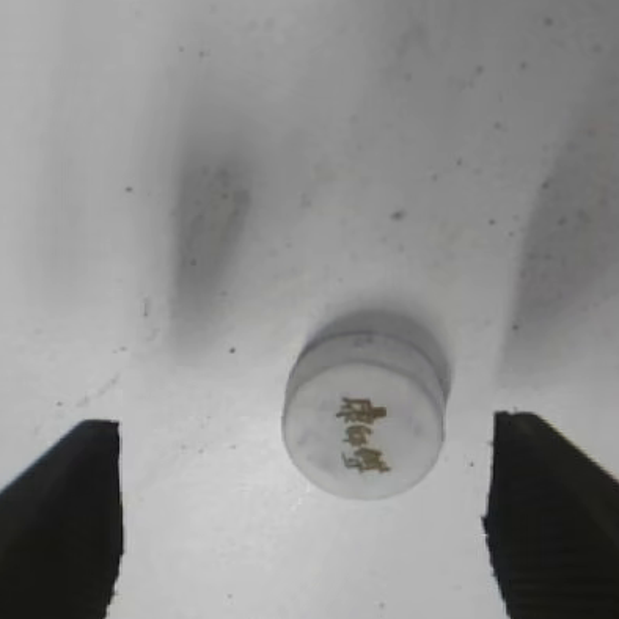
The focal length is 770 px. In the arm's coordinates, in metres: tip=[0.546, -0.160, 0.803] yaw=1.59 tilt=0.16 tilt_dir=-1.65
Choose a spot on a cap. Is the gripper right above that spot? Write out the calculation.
Cap: pixel (366, 413)
Spot straight below the gripper: (319, 422)
Gap right in the picture ≈ 0.008 m
Gap up in the picture ≈ 0.003 m
Picture right, in the arm's axes = (cos(yaw), sin(yaw)) = (cos(1.59), sin(1.59)) = (-0.019, 1.000)
Picture up, in the arm's axes = (-sin(yaw), cos(yaw)) = (-1.000, -0.019)
Move = gap right × picture right + gap up × picture up = 0.008 × (-0.019, 1.000) + 0.003 × (-1.000, -0.019) = (-0.003, 0.008) m
New position = tip + move = (0.546, -0.160) + (-0.003, 0.008) = (0.543, -0.152) m
Distance to move = √((-0.003)² + 0.008²) = 0.009 m
Lined up (within 0.02 m)? 0.009 < 0.02, so yes
